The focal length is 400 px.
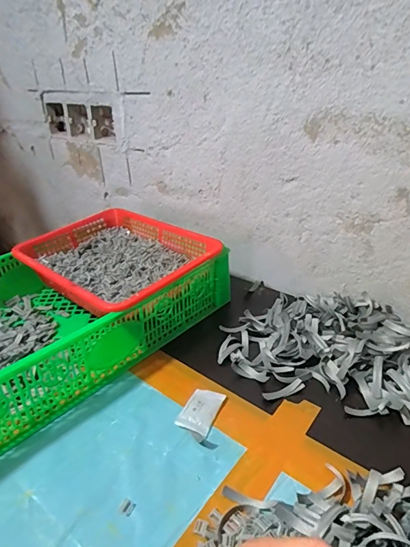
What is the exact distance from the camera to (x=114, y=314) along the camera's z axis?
0.493 meters

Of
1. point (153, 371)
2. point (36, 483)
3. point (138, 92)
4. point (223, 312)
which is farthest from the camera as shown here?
point (138, 92)

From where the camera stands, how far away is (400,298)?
58.1 cm

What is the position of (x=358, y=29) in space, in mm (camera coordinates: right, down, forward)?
(185, -294, 478)

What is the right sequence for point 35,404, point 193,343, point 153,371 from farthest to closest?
point 193,343 → point 153,371 → point 35,404

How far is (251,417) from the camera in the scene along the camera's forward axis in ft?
1.535

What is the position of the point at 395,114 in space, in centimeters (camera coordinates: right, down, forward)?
(23.6, -19.8, 49.2)

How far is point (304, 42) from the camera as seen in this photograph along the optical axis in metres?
0.524

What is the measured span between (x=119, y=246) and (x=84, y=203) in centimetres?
31.8

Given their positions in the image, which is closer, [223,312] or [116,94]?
[223,312]

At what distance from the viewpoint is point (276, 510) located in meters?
0.363

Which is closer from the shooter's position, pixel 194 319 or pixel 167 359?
pixel 167 359

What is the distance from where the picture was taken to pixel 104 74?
792 mm

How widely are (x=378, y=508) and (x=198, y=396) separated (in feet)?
0.722

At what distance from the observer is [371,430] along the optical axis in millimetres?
454

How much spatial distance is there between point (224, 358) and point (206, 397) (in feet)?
0.246

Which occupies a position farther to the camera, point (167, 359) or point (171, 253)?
point (171, 253)

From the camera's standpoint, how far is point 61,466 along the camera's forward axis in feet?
1.367

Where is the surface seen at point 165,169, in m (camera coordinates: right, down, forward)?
(-0.077, -0.204, 0.777)

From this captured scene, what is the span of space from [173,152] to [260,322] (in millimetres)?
365

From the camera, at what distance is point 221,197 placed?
2.369 ft

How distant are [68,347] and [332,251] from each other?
412 mm

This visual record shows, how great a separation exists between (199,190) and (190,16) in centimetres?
27.5
